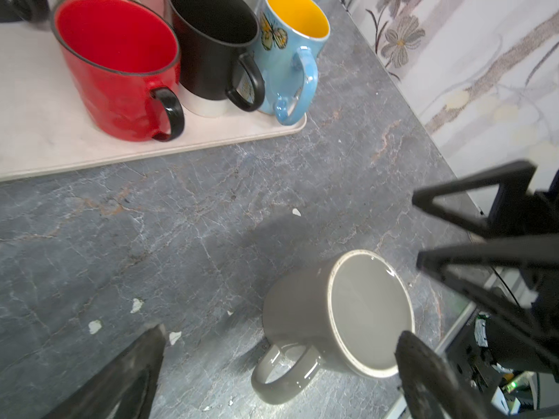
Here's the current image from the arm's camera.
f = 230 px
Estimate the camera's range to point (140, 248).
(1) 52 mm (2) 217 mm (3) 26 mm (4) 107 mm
(2) 217 mm
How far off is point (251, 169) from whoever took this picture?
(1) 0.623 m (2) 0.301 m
(2) 0.301 m
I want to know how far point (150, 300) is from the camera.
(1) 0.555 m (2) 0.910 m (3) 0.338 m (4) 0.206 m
(4) 0.206 m
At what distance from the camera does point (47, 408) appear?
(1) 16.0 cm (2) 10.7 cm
(1) 16.0 cm
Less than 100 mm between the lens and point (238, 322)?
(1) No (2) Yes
(1) No
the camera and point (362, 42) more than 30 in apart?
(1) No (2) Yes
(1) No
